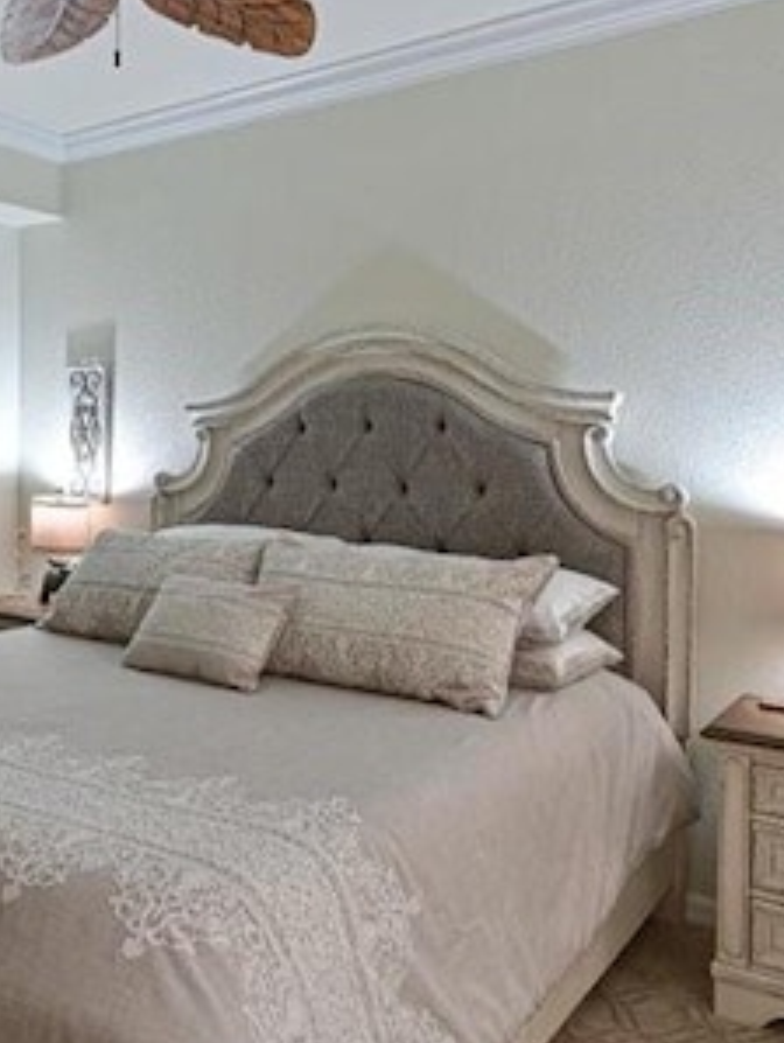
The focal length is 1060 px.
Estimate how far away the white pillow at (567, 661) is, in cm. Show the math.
Edges: (510, 680), (621, 652)
True span ~ 28.2 cm
Span in pixels = sqrt((621 - 510)**2 + (680 - 652)**2) = 114 px
Depth = focal length * true span / span in pixels = 1060 * 28.2 / 114 = 262.2 cm
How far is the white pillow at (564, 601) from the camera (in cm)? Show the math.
Edges: (589, 574), (538, 644)
True span ~ 22.1 cm
Span in pixels = sqrt((589 - 538)**2 + (644 - 574)**2) = 87 px
Depth = focal length * true span / span in pixels = 1060 * 22.1 / 87 = 269.3 cm
